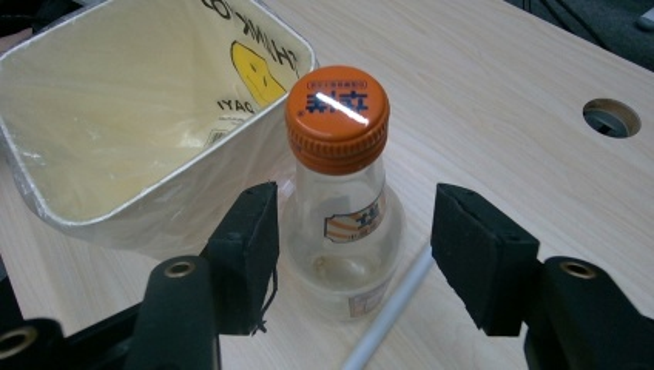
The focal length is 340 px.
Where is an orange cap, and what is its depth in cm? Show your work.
Location: (337, 104)
Opposite edges: (337, 67), (337, 173)
Size in pixels = 173 − 67 = 106 px
Actual size ≈ 3.0 cm
Depth = focal length × actual size ÷ size in pixels = 340 × 3.0 ÷ 106 = 9.6 cm
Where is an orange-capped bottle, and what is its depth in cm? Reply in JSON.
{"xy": [344, 215], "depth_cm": 11.6}
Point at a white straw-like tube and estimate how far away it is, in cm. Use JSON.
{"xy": [384, 319], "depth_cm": 25.2}
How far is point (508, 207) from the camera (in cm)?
28.8
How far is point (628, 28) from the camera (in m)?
1.25
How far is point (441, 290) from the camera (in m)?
0.26
